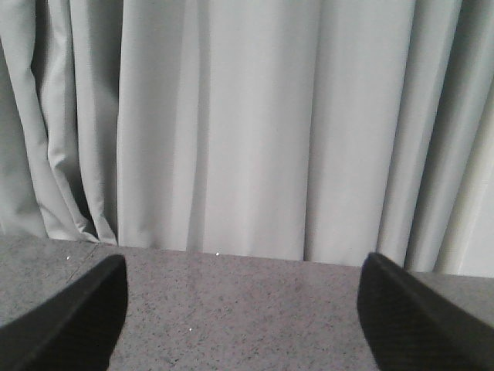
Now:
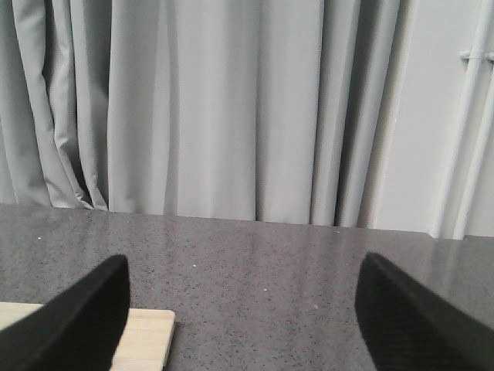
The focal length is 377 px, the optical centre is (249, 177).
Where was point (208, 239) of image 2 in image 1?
[248, 294]
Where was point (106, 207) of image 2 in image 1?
[114, 240]
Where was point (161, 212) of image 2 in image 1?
[183, 248]
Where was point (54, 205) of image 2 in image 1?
[50, 236]
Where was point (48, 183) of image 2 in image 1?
[42, 208]
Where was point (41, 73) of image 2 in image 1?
[29, 68]
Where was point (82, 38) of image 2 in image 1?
[83, 21]
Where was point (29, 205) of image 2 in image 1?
[19, 236]
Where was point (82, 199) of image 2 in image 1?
[84, 230]
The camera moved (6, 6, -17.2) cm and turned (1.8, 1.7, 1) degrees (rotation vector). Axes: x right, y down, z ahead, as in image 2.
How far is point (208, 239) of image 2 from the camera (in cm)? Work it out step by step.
In image 1: (248, 294)
Lens distortion: small
Without the rotation = (248, 294) rotated by (-1.8, -1.7, -1) degrees = (239, 307)
Disparity in y = 307 − 239 = 68 px
Pixels from centre = 307 − 177 = 130 px
Depth = (focal length × move down − pixels from centre × move ahead) ÷ disparity = (377 × 6 − 130 × (-17.2)) ÷ 68 = (2262 − (-2236)) ÷ 68 = 4498 ÷ 68 = 66.1 cm
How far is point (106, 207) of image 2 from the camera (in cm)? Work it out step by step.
In image 1: (114, 240)
Lens distortion: small
Without the rotation = (114, 240) rotated by (-1.8, -1.7, -1) degrees = (102, 256)
Disparity in y = 256 − 207 = 49 px
Pixels from centre = 256 − 177 = 79 px
Depth = (focal length × move down − pixels from centre × move ahead) ÷ disparity = (377 × 6 − 79 × (-17.2)) ÷ 49 = (2262 − (-1358.8)) ÷ 49 = 3620.8 ÷ 49 = 73.9 cm
